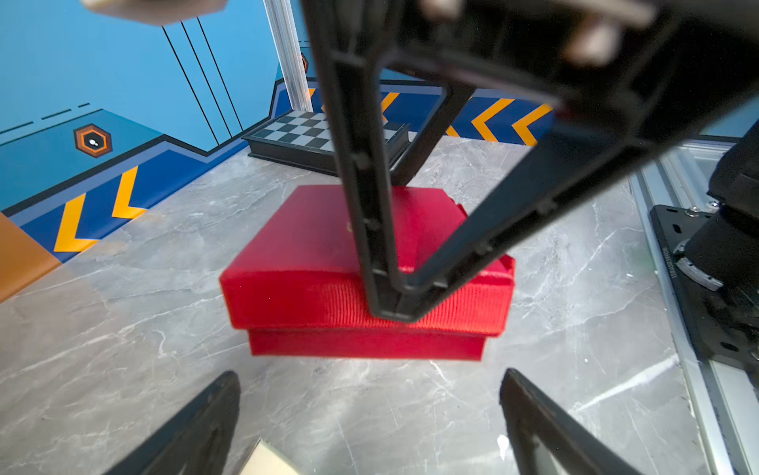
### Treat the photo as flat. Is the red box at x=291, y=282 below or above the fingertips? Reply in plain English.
In the photo, the red box at x=291, y=282 is above the fingertips.

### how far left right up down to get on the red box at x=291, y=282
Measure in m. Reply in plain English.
0.023 m left and 0.041 m up in the end effector's frame.

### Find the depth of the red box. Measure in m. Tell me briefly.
Depth: 0.077 m.

